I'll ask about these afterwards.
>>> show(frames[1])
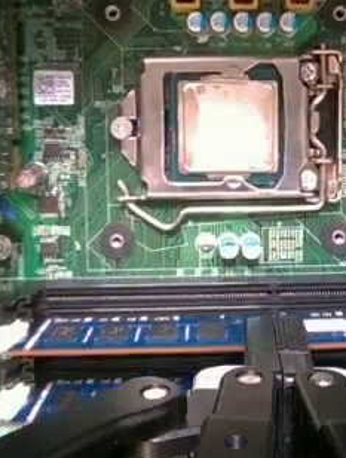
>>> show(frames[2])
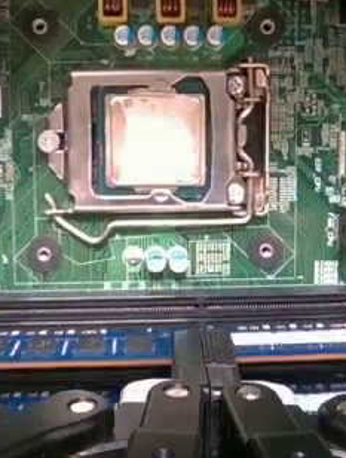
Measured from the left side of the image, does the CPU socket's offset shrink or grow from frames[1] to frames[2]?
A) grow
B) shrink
B)
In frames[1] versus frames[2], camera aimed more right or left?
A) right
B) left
B)
